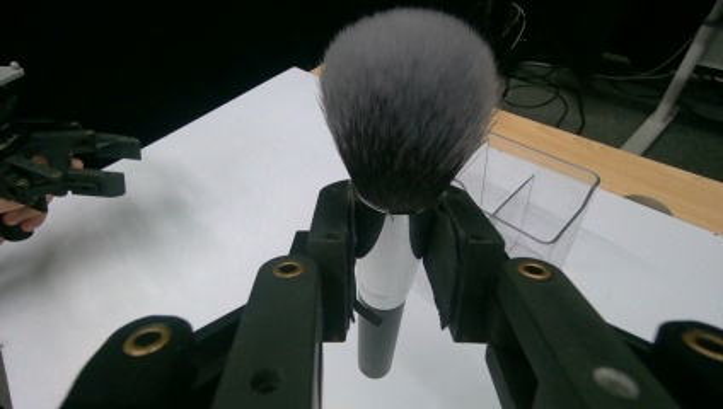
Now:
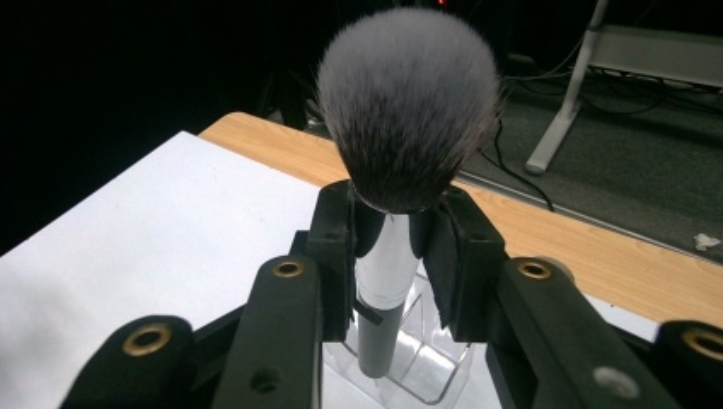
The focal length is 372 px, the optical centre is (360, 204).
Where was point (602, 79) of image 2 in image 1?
[710, 86]
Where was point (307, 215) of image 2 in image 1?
hidden
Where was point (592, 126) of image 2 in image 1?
[689, 134]
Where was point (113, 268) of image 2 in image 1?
[237, 162]
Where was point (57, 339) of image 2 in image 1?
[194, 206]
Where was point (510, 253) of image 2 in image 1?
[606, 188]
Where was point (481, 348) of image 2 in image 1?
[575, 251]
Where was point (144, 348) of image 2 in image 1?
on the gripper
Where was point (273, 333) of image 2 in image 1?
on the gripper
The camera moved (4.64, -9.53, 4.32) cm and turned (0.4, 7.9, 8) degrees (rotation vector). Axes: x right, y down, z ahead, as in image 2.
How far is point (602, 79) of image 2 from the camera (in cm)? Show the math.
Same point in image 1: (710, 86)
Lens distortion: small
Without the rotation = (710, 86) rotated by (-0.4, -7.9, -8) degrees = (607, 62)
Shift in y = 62 − 79 = -17 px
Pixels from centre = 62 − 204 = -142 px
Depth = (focal length × move down − pixels from centre × move ahead) / shift = (372 × (-9.53) − (-142) × 4.32) / (-17) = (-3545.16 − (-613.44)) / (-17) = -2931.72 / (-17) = 172.5 cm
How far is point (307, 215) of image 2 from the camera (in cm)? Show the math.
Same point in image 1: hidden, so can't triangulate
Depth by eye ≈ 42.6 cm
